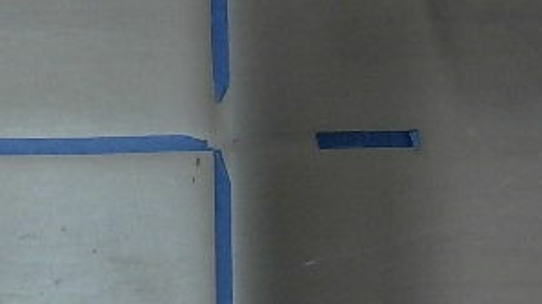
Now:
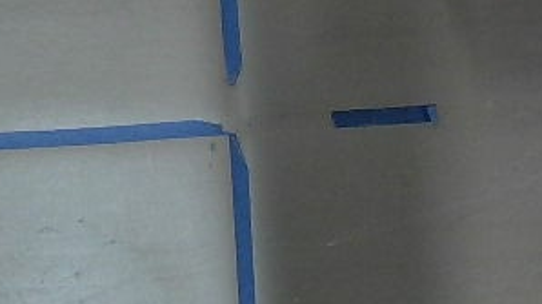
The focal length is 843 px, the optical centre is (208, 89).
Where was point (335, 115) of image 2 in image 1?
[320, 136]
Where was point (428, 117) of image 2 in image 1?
[411, 142]
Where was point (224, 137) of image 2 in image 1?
[209, 153]
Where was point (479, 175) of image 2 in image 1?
[458, 202]
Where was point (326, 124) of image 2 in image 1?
[310, 145]
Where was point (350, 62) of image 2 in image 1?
[336, 85]
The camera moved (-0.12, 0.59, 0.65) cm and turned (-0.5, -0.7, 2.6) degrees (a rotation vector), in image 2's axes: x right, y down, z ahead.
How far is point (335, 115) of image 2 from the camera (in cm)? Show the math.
Same point in image 1: (320, 136)
Lens distortion: small
Corrected for the turn = (320, 136) rotated by (0.5, 0.7, -2.6) degrees = (332, 123)
Parallax in y = 123 - 115 = 8 px, too small to triangulate
Depth by eye ~ 49.6 cm
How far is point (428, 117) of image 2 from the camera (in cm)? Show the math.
Same point in image 1: (411, 142)
Lens distortion: small
Corrected for the turn = (411, 142) rotated by (0.5, 0.7, -2.6) degrees = (424, 125)
Parallax in y = 125 - 117 = 8 px, too small to triangulate
Depth by eye ~ 49.4 cm
